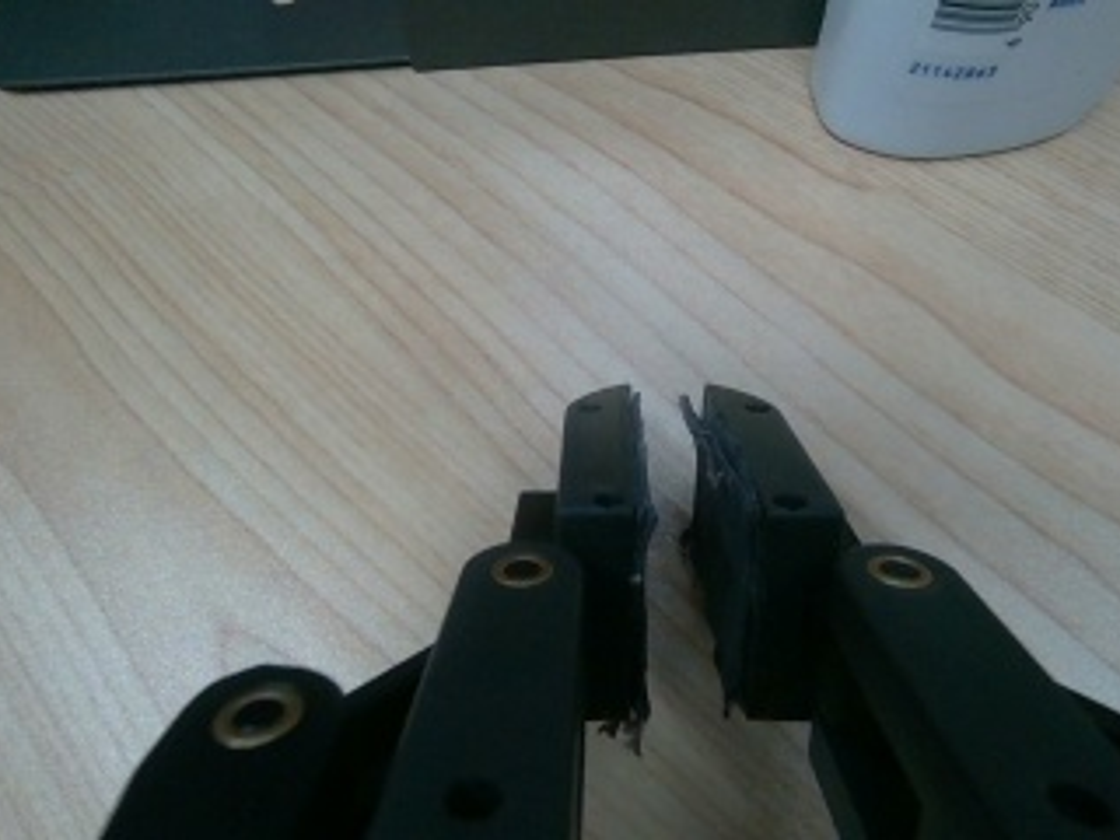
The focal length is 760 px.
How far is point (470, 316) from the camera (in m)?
0.131
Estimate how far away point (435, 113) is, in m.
0.155
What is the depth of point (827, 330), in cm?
12.6
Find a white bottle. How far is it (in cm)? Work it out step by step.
Location: (950, 78)
Edge pixels: (813, 78), (1114, 78)
Size in pixels = 1114 - 813 = 301 px
True size ≈ 5.1 cm
Distance = focal length × true size / size in pixels = 760 × 5.1 / 301 = 12.9 cm
